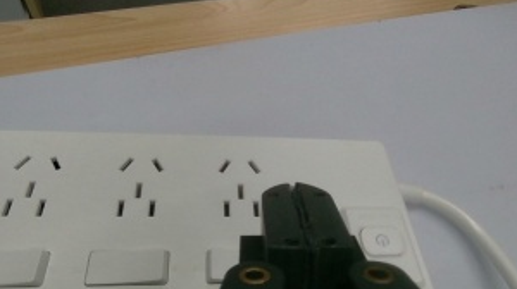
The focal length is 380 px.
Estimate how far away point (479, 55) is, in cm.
30.3
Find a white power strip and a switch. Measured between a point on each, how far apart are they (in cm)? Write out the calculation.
White power strip: pixel (64, 233), depth ≈ 14.6 cm
Switch: pixel (11, 267), depth ≈ 13.4 cm
Difference across the image ≈ 1.7 cm
Depth difference = 14.6 - 13.4 = 1.2 cm
Straight-line distance = sqrt(difference across the image^2 + depth difference^2) = sqrt(1.7^2 + 1.2^2) = 2.1 cm
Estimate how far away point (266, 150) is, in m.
0.182
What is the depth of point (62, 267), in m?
0.138
